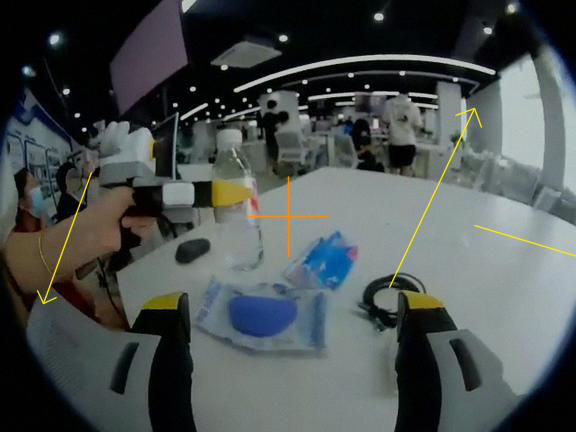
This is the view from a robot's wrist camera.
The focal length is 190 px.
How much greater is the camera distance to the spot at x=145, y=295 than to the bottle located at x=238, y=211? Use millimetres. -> 83
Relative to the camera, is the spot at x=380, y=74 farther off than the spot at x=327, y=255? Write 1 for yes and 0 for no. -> 1
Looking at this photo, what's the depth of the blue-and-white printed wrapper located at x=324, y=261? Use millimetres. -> 333
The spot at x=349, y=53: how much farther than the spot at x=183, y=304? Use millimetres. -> 2663
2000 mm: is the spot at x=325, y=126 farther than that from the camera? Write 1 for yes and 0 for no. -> 1
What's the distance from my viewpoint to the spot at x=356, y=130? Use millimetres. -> 2230
